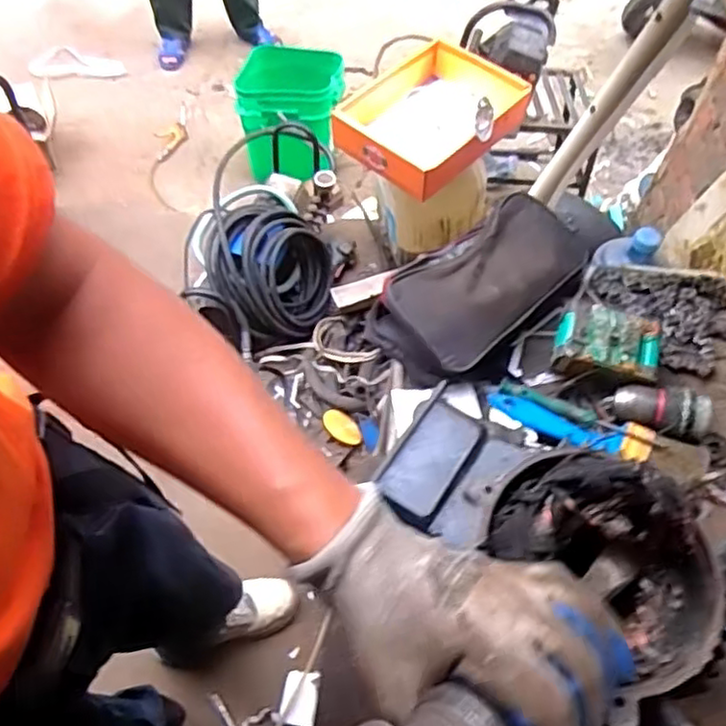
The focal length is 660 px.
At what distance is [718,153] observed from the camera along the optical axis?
1.27 m

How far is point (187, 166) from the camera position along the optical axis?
7.051 ft

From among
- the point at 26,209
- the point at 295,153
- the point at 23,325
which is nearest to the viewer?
the point at 26,209

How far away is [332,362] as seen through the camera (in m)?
1.55

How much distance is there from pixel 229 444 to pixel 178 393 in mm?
35

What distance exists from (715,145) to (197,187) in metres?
1.50

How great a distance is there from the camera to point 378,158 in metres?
1.39

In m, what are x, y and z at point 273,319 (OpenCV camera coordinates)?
(-0.208, -0.101, 1.538)

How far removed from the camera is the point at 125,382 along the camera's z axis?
1.025 ft

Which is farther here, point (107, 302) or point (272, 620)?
point (272, 620)

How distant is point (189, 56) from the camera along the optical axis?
262.4cm

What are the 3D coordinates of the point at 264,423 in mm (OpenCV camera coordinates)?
(-50, 31, 337)

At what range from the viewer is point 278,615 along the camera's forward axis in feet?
4.04

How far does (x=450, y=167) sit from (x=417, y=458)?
3.567 ft

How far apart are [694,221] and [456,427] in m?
1.13

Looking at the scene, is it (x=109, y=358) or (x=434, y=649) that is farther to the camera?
(x=109, y=358)

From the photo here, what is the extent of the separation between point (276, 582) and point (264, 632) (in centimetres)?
10.2

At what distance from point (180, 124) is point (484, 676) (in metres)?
2.21

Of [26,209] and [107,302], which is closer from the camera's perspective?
[26,209]

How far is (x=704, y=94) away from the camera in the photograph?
1361mm

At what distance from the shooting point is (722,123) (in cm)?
128.1

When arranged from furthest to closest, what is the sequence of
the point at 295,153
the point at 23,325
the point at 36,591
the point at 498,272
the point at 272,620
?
the point at 295,153, the point at 272,620, the point at 498,272, the point at 36,591, the point at 23,325

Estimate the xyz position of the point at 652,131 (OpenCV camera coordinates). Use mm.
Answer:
(991, -794, 2269)
